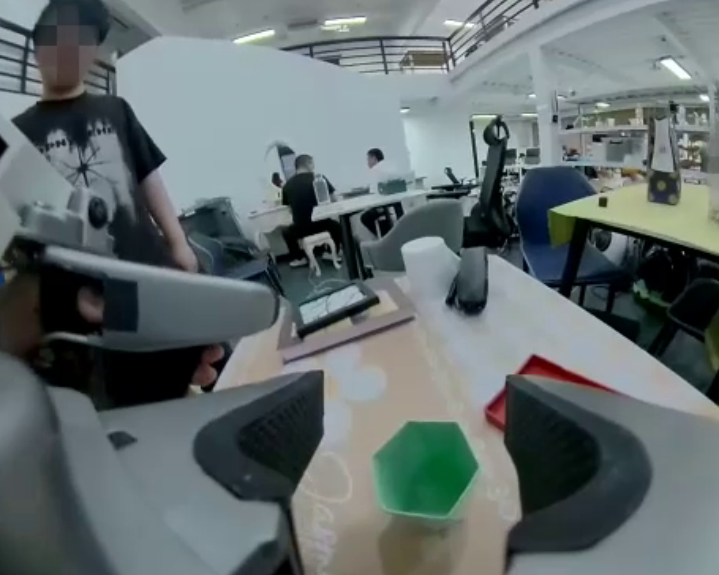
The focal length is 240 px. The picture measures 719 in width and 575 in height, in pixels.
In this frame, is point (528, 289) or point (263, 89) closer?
point (528, 289)

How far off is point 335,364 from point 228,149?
287.9cm

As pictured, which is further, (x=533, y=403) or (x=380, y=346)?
(x=380, y=346)

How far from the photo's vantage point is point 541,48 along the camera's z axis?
149.8 cm

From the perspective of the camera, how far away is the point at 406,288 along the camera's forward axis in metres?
0.50

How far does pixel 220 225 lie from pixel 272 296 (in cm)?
253.0

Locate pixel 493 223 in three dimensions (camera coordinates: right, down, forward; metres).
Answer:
(0.784, -0.371, 1.216)

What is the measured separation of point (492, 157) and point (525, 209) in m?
0.54

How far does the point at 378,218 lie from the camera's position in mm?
2491

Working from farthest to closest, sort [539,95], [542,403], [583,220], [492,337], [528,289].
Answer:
[539,95] → [583,220] → [528,289] → [492,337] → [542,403]

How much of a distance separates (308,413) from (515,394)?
7.5 cm

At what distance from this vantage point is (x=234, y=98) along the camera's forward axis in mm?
2112

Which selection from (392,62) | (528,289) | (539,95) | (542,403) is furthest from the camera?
(392,62)

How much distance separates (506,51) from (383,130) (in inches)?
90.84

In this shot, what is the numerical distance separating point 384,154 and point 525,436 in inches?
123.74

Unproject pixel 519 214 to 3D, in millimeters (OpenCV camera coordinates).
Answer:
(736, -335, 909)

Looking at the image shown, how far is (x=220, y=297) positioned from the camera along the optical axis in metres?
0.10

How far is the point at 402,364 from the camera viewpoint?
0.33 meters

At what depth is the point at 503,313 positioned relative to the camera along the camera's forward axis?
0.34 m

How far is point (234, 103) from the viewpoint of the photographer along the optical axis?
2.13m

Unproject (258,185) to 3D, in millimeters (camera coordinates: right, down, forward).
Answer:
(-1199, -1120, 2580)

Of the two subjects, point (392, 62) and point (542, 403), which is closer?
point (542, 403)

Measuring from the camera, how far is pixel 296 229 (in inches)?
97.01
